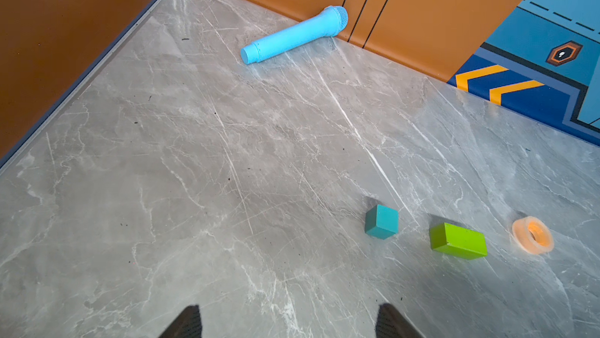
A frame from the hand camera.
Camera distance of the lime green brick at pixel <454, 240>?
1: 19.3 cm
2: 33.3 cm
2

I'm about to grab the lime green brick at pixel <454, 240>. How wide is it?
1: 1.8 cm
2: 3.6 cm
2

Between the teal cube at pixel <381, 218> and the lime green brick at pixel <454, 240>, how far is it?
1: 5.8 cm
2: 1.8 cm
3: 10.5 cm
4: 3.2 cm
3

